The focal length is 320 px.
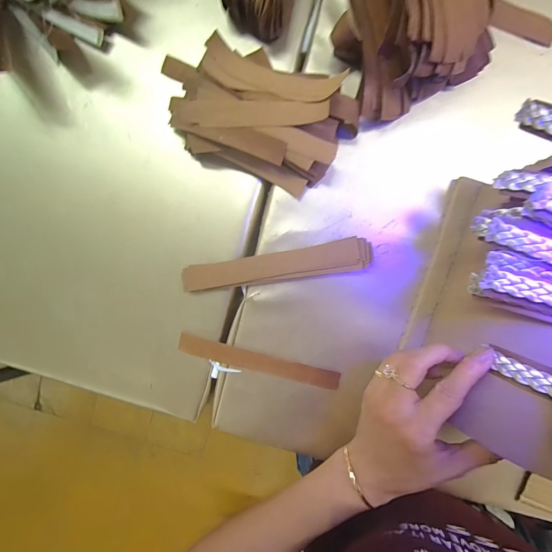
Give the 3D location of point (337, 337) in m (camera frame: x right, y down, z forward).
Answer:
(0.060, 0.060, 0.315)

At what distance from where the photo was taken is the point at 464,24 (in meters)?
0.235

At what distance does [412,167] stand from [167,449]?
1.149 metres

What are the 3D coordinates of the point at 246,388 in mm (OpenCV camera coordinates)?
(-29, 113, 325)

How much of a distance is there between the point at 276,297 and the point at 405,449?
0.535 ft

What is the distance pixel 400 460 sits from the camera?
0.747 feet

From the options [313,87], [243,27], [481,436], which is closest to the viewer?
[481,436]

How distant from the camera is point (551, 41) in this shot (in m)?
0.280

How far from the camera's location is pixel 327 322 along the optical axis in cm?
31.5

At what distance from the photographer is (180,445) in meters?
1.076

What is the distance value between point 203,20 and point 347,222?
0.225 m

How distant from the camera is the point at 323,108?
255 mm

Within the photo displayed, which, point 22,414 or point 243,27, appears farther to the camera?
point 22,414

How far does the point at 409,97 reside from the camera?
11.02 inches

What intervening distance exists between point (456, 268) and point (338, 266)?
0.344 ft

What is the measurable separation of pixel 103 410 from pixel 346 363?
1.017 m

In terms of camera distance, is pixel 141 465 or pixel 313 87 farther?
pixel 141 465

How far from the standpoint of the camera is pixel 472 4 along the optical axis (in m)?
0.238

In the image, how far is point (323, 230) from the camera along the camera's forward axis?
0.307 metres

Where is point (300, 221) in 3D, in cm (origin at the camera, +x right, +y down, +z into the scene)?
(2.4, -5.2, 30.8)

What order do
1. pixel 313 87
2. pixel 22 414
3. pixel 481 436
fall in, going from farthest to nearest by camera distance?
1. pixel 22 414
2. pixel 313 87
3. pixel 481 436

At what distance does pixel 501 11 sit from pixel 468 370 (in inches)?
12.01

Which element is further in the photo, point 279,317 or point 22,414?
point 22,414
